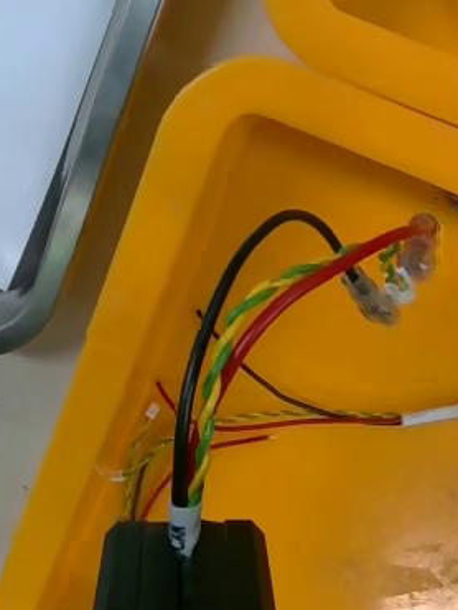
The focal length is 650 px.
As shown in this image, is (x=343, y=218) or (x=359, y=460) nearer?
(x=343, y=218)

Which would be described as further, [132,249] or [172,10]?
[172,10]

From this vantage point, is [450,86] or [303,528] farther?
[303,528]

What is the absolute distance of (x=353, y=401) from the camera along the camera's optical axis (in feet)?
0.85

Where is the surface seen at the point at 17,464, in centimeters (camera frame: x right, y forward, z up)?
(-9.5, 29.4, -7.0)

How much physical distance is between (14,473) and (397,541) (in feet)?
0.55

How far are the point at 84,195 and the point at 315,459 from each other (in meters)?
0.14

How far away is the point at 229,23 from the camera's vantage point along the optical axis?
0.724 ft

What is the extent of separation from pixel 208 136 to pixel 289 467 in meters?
0.15

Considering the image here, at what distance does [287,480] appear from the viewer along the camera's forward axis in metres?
0.28

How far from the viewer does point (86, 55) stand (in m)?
0.22

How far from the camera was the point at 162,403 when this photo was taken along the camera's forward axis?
26.9 cm

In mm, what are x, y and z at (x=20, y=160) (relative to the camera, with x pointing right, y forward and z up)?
(-80, 240, 55)

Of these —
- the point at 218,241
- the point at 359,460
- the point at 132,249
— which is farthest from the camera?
the point at 359,460

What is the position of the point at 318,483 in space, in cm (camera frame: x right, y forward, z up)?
(3.6, 27.4, -7.1)

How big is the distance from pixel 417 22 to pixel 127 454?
0.656ft

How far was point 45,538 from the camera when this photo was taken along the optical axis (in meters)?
0.22

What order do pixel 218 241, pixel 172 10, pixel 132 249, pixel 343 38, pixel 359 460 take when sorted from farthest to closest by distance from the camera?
1. pixel 359 460
2. pixel 218 241
3. pixel 172 10
4. pixel 132 249
5. pixel 343 38

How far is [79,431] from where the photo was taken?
0.20 meters

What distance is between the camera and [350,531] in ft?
0.92

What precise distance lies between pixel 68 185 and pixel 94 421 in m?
0.08

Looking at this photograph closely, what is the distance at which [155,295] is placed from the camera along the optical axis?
0.18 metres

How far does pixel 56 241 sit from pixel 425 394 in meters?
0.15
